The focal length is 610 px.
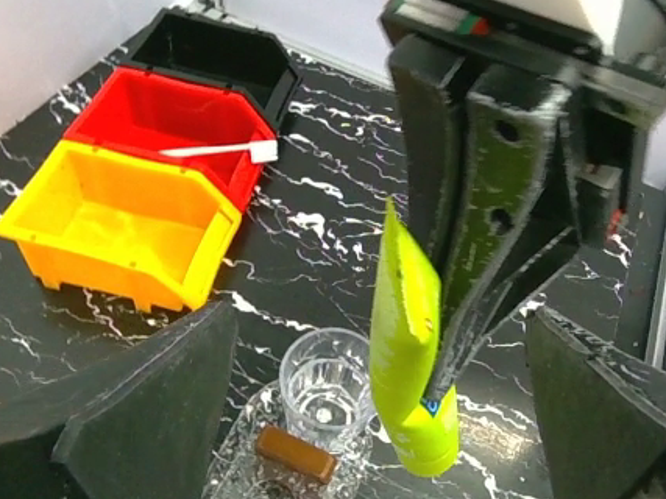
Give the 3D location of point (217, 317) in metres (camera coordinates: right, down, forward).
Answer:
(-0.025, 0.015, 0.137)

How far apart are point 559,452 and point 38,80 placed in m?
0.751

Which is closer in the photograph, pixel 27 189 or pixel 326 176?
pixel 27 189

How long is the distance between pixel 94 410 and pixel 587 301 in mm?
642

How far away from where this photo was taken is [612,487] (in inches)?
3.58

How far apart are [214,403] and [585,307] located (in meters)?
0.585

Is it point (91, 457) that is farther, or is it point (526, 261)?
point (526, 261)

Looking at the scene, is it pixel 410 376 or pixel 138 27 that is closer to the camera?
pixel 410 376

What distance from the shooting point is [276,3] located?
2.948 ft

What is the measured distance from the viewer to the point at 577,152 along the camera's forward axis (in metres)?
0.166

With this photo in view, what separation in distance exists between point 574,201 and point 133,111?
619 mm

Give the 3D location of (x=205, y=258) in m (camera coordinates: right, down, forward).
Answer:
(-0.118, 0.008, 0.579)

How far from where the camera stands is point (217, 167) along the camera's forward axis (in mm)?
683

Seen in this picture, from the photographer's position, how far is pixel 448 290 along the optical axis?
196mm

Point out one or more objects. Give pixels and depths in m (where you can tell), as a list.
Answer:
- red bin (172, 117): 0.706 m
- glossy lime green tube (406, 328): 0.171 m
- orange bin (117, 222): 0.647 m
- toothbrush (219, 152): 0.660 m
- ribbed glass (325, 390)

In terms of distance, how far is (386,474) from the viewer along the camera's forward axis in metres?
0.518

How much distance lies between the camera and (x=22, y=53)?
68.6cm

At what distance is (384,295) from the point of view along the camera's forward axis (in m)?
0.177
